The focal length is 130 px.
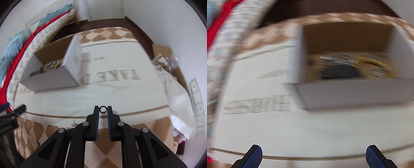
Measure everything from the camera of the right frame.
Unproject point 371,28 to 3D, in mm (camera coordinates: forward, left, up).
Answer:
(190, -104, 103)

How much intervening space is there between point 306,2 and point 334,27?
1.690 metres

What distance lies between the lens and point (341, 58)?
0.231 metres

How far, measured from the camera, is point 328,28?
0.198m

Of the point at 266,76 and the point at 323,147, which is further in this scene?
the point at 266,76

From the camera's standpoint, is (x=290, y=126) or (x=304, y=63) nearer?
(x=290, y=126)

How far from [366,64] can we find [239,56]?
1.020 feet

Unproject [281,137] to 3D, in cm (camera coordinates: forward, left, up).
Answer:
(16.9, 4.3, -7.7)

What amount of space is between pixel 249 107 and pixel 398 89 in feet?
0.780

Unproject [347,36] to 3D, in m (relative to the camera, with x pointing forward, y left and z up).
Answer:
(0.209, -0.064, 0.088)

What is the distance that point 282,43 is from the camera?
0.956 ft

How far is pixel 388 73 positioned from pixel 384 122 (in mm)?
94

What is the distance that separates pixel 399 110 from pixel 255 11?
712mm

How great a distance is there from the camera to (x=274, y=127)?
0.180 metres

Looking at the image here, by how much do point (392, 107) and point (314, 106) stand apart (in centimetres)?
12.3

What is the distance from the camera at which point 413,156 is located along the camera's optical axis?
0.117 meters

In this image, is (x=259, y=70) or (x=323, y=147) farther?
(x=259, y=70)

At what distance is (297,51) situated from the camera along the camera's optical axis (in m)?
0.158

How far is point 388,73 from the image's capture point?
0.653ft

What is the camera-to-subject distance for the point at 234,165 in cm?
6.5

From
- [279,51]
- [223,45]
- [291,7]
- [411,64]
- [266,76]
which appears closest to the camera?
[411,64]

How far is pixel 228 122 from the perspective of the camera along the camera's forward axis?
199 millimetres

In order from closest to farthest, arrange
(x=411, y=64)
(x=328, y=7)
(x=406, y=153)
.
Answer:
1. (x=406, y=153)
2. (x=411, y=64)
3. (x=328, y=7)
